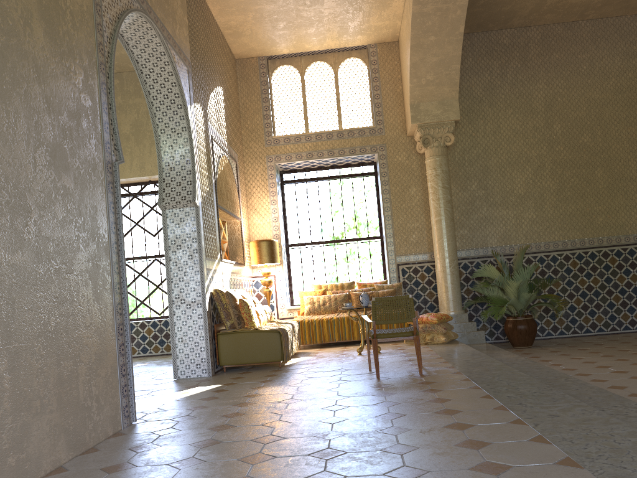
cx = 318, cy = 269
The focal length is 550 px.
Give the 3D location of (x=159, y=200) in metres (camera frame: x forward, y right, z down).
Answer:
(9.94, -2.87, -1.25)

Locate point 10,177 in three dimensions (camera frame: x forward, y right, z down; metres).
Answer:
(4.53, -2.54, -0.76)

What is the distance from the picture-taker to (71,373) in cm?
521

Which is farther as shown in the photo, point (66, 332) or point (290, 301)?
point (290, 301)

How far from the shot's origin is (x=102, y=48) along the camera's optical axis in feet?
21.5

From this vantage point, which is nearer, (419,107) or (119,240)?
(119,240)

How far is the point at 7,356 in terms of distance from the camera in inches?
169

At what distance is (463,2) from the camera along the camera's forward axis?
1190 centimetres

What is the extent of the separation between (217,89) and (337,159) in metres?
4.00

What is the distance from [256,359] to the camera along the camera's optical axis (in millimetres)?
10262

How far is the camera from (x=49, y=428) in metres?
4.78

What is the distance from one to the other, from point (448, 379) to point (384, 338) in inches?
50.0

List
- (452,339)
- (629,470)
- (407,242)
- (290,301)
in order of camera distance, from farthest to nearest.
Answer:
(290,301) > (407,242) > (452,339) > (629,470)

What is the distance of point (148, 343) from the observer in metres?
15.1

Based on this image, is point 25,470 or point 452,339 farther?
point 452,339

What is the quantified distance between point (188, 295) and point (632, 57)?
1305cm

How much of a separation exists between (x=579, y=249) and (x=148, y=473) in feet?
43.0

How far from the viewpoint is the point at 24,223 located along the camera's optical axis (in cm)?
467

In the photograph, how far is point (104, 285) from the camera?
6059 millimetres

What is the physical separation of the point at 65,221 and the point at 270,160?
10.1 meters

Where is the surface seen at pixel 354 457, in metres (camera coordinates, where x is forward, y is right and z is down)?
(4.44, 0.29, 1.51)

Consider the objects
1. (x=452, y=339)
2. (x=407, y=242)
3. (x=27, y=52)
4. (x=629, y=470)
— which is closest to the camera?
(x=629, y=470)

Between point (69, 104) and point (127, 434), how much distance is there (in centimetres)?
352
